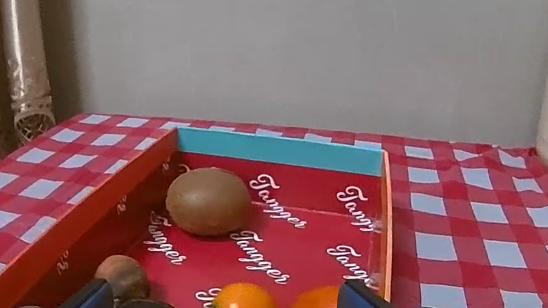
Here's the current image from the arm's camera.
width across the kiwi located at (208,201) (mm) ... 59
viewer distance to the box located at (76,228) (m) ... 0.25
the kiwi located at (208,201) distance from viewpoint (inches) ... 12
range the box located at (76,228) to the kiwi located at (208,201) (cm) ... 9
